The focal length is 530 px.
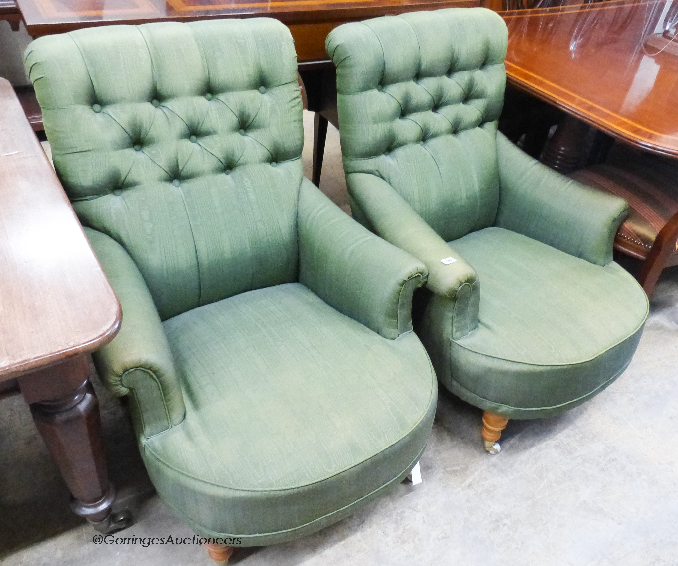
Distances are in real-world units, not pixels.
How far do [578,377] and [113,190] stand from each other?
1.13 meters

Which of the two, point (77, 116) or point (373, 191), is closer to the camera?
point (77, 116)

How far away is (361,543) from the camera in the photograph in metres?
1.18

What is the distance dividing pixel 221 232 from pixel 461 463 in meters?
0.84

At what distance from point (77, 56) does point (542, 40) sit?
5.58ft

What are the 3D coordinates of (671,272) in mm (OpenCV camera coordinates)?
(1306, -41, 2078)

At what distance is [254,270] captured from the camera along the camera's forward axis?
130 cm

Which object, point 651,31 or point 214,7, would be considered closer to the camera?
point 214,7

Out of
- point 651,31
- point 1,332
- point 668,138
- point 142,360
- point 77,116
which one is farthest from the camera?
point 651,31

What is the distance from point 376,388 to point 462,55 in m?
0.99

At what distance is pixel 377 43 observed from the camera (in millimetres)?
1331

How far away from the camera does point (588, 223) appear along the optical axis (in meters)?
1.46

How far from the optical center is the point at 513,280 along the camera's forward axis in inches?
54.2

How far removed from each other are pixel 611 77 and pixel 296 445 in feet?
5.23

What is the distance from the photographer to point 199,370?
1.06 metres

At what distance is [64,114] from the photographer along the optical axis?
1.07m

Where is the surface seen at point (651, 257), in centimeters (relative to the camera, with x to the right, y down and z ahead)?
(90, -7, 152)

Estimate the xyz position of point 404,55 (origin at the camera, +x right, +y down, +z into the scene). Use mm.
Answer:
(171, -593, 1379)

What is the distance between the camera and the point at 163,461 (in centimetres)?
92

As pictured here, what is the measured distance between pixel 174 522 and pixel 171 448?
0.38 meters

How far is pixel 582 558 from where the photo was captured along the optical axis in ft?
3.92

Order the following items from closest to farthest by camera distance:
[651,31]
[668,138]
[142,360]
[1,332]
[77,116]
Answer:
[1,332] → [142,360] → [77,116] → [668,138] → [651,31]

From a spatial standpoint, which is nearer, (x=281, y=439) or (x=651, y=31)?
(x=281, y=439)
